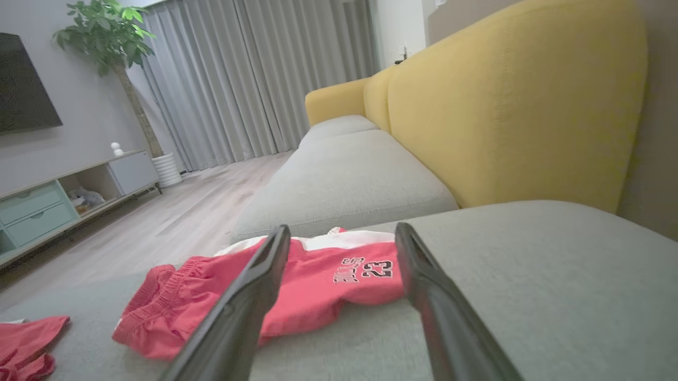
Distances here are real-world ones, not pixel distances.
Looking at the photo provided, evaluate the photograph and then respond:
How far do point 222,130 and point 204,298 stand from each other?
3.798 m

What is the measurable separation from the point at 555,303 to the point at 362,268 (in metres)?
0.181

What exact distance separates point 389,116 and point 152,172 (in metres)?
2.514

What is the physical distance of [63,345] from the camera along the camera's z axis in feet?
0.989

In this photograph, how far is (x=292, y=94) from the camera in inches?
133.95

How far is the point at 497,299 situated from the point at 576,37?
1.603 ft

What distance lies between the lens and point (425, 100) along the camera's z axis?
2.727 ft

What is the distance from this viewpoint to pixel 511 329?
215 mm

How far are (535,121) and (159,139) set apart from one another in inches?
159.52

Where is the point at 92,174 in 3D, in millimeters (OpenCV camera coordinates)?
(-2181, -329, 2234)

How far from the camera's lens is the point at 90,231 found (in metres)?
2.112

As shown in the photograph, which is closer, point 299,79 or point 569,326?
point 569,326

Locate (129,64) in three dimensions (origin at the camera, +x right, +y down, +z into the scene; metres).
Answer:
(-2.146, -1.512, 2.571)

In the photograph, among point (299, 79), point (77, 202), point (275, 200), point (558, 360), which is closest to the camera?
point (558, 360)

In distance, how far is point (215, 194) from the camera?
7.613ft

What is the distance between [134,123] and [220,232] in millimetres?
2549

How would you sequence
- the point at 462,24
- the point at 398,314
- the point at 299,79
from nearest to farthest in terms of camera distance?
the point at 398,314, the point at 462,24, the point at 299,79

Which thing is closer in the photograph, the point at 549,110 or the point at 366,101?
the point at 549,110

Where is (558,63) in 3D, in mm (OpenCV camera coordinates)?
(378, -258, 434)

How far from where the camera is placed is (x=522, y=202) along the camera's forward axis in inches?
17.06

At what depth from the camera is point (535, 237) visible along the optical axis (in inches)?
12.66

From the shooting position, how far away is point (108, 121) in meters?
2.670

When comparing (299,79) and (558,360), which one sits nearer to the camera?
(558,360)
